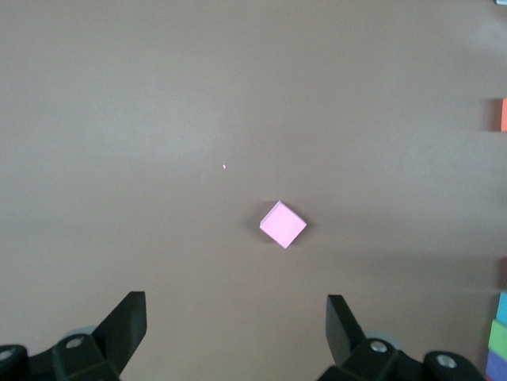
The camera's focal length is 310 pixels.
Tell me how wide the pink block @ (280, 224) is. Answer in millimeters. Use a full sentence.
Measured across, the pink block @ (280, 224) comes to 65 mm.
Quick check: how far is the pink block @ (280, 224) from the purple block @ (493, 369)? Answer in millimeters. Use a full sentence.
The Euclidean distance from the pink block @ (280, 224) to the purple block @ (493, 369) measures 537 mm.
